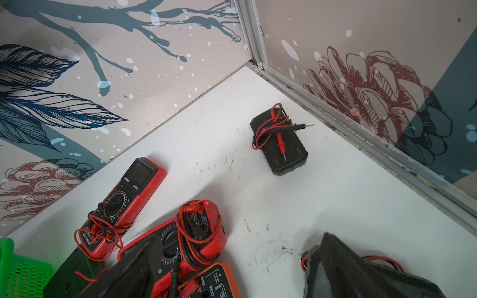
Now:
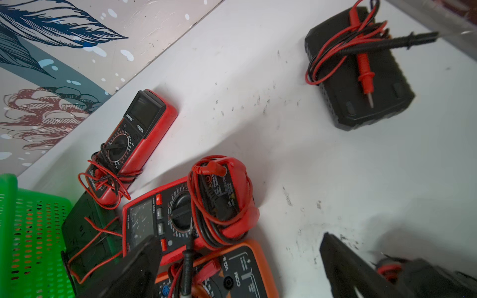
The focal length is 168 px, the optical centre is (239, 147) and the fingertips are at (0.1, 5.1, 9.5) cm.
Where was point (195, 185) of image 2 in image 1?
[181, 220]
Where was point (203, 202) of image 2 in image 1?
[187, 231]
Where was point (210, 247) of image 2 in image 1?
[191, 267]
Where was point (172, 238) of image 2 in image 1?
[161, 267]
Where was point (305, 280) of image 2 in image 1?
[262, 287]
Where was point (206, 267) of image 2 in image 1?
[188, 285]
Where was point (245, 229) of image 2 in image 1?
[217, 250]
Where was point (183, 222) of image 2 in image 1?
[170, 253]
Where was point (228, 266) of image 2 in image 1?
[205, 283]
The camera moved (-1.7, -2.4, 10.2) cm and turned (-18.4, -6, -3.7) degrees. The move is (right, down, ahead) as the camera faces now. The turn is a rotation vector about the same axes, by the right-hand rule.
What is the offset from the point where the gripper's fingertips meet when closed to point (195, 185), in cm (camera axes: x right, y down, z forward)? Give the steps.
Match in image 1: (181, 220)
Lens distortion: small, but non-square pixels can throw off triangulation
Depth ≈ 16.9 cm
Right of the camera ≈ -4.5 cm
Down from the camera ≈ 3.6 cm
Offset = (right, down, depth) - fingertips = (-4.5, 3.6, 16.9) - (0.1, 5.1, 9.5) = (-4.6, -1.5, 7.4) cm
Between the fingers? no
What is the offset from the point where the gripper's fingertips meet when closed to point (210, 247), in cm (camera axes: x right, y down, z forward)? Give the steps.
Match in image 1: (191, 267)
Lens distortion: small
Corrected for the turn = (191, 267) rotated by (18.4, 6, 3.7) degrees = (210, 195)
Disparity in y = 195 - 247 = -52 px
Pixels from centre = 195 - 147 = 48 px
Depth = (focal length × move down - pixels from centre × move ahead) / disparity = (168 × (-2.4) - 48 × 10.2) / (-52) = (-403.2 - 489.6) / (-52) = -892.8 / (-52) = 17.2 cm
Right of the camera ≈ -3.0 cm
Down from the camera ≈ 9.7 cm
Offset = (right, down, depth) - fingertips = (-3.0, 9.7, 17.2) - (0.1, 5.1, 9.5) = (-3.1, 4.6, 7.7) cm
Between the fingers? no
